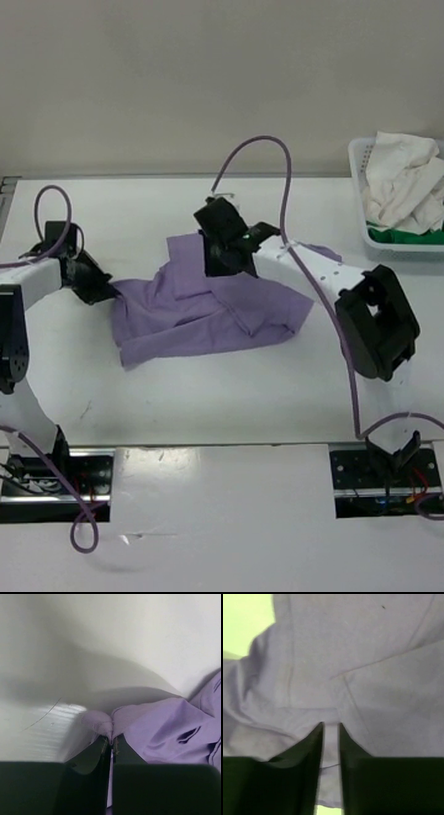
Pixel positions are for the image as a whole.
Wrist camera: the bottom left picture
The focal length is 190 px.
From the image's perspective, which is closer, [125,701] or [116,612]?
[116,612]

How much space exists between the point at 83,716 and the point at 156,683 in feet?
0.23

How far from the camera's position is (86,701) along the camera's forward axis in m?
0.15

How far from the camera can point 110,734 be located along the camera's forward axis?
0.12 meters

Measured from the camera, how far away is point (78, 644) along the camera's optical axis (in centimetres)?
12.4

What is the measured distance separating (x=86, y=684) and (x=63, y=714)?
1.16 inches

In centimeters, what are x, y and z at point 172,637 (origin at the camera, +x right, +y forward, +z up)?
(5.1, 15.4, 5.4)

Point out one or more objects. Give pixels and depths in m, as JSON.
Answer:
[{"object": "purple cloth", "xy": [104, 722], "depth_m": 0.145}]

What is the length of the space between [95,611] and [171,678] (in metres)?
0.10

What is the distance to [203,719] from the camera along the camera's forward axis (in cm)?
20.8

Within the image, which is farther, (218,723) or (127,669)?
(218,723)

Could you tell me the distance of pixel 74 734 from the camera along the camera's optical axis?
0.540ft

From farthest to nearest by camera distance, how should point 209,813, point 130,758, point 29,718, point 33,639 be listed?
point 29,718 > point 33,639 > point 130,758 > point 209,813

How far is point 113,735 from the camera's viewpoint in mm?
118

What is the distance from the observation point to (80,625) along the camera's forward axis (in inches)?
4.64

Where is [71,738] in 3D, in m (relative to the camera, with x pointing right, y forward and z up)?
(-0.033, 0.165, -0.029)

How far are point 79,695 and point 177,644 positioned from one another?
0.09m

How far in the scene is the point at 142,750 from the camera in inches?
7.59
